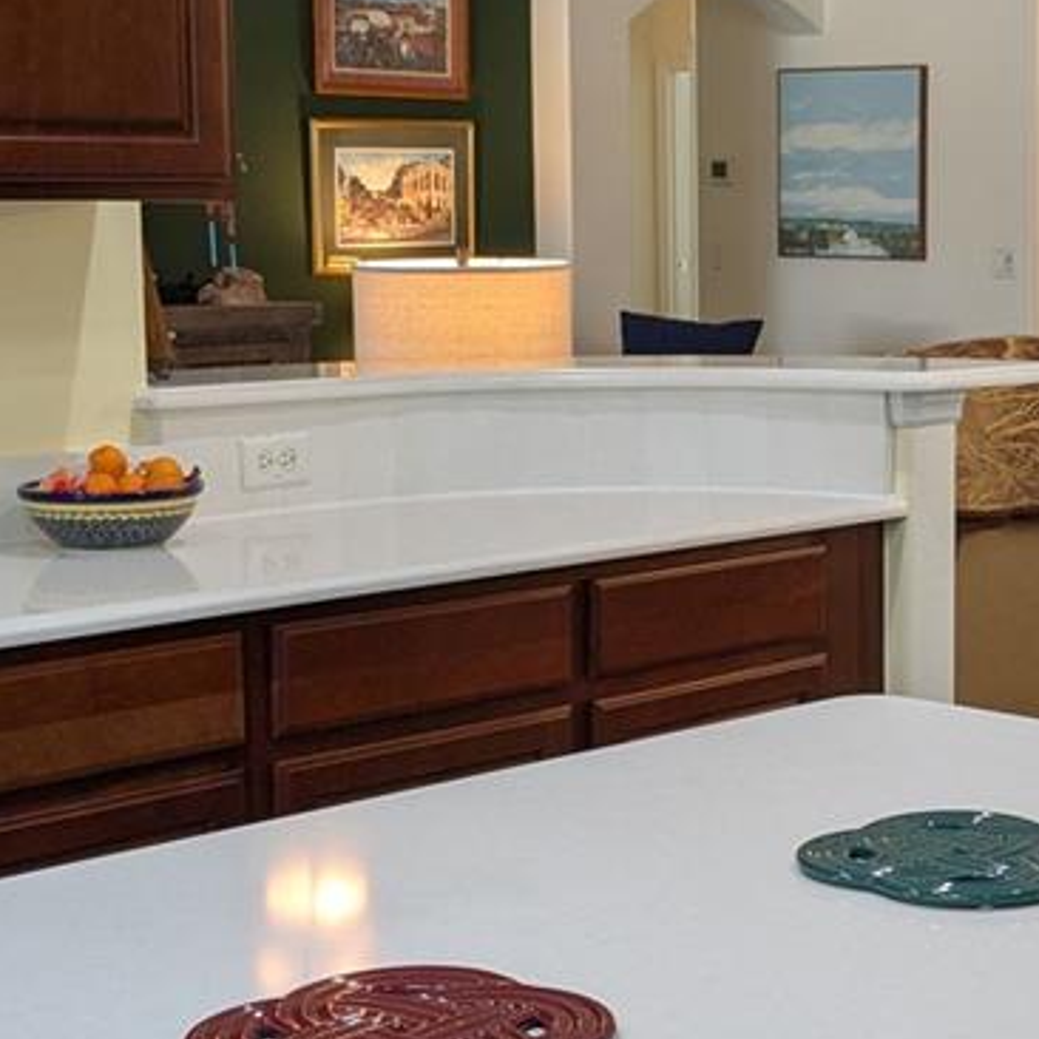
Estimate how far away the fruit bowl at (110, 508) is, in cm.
344.7
